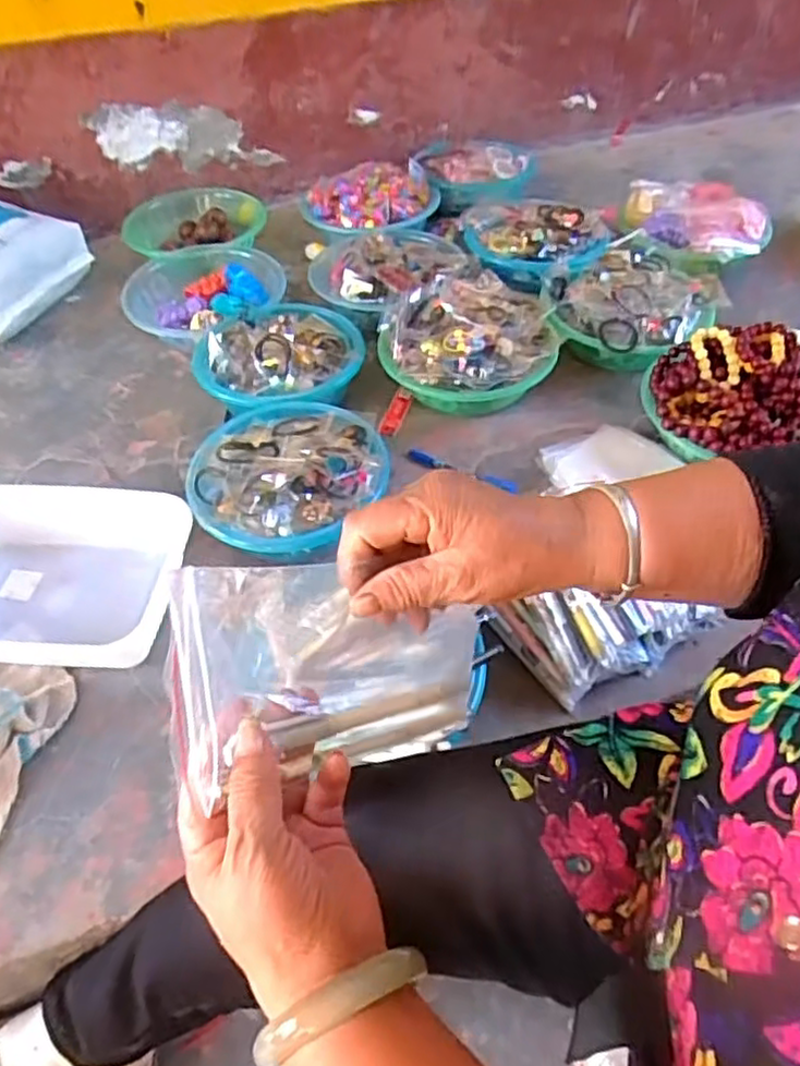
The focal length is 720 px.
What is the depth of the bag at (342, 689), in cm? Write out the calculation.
Opposite edges: (169, 693), (470, 693)
Physical size ≈ 15.4 cm
Size in the image = 470 - 169 = 301 px
Distance = focal length * physical size / size in the image = 720 * 15.4 / 301 = 36.8 cm
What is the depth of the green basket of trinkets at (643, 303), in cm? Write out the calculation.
Opposite edges: (578, 354), (711, 277)
Physical size ≈ 22.4 cm
Size in the image = sqrt((711 - 578)^2 + (354 - 277)^2) = 154 px
Distance = focal length * physical size / size in the image = 720 * 22.4 / 154 = 104.7 cm
